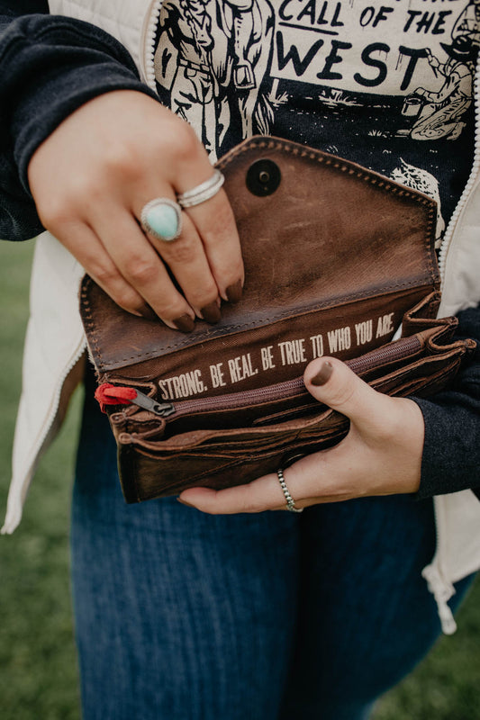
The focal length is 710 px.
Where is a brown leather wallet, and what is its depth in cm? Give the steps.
Location: (278, 326)
Endpoints: (119, 469), (424, 196)
Size in the image = √((424 − 119)² + (469 − 196)²) = 409 px
Physical size ≈ 21.9 cm
Depth = focal length × physical size / size in the image = 710 × 21.9 / 409 = 38.0 cm
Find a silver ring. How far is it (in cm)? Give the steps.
Location: (202, 191)
Endpoints: (179, 204), (223, 177)
Size in the image = √((223 − 179)² + (204 − 177)²) = 52 px
Physical size ≈ 2.3 cm
Depth = focal length × physical size / size in the image = 710 × 2.3 / 52 = 31.4 cm
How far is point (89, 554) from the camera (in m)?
0.474
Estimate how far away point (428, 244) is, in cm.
39.6
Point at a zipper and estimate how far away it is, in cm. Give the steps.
Location: (270, 390)
Endpoints: (113, 403), (419, 349)
Size in the image = √((419 − 113)² + (403 − 349)²) = 311 px
Physical size ≈ 16.3 cm
Depth = focal length × physical size / size in the image = 710 × 16.3 / 311 = 37.2 cm
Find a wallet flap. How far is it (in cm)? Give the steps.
Location: (292, 250)
Endpoints: (86, 334), (430, 199)
Size in the image = √((430 − 86)² + (334 − 199)²) = 370 px
Physical size ≈ 19.3 cm
Depth = focal length × physical size / size in the image = 710 × 19.3 / 370 = 37.0 cm
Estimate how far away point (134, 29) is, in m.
0.353
